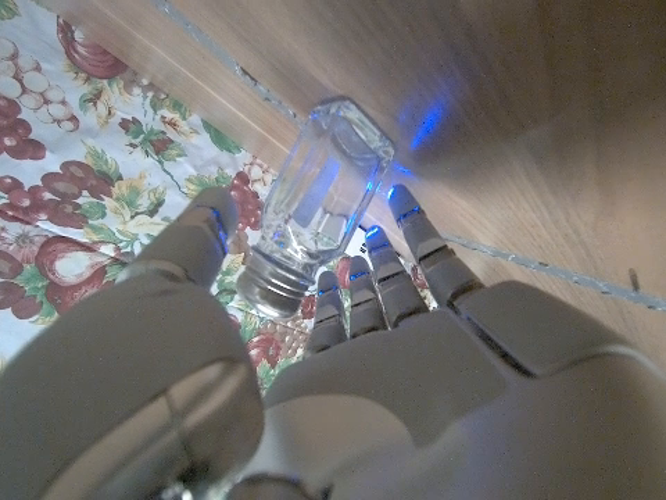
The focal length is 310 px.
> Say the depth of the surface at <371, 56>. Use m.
0.106
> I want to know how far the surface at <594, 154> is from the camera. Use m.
0.085
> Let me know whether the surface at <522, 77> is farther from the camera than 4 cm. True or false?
True.
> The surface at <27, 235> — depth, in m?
0.360
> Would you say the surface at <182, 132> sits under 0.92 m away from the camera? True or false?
True.
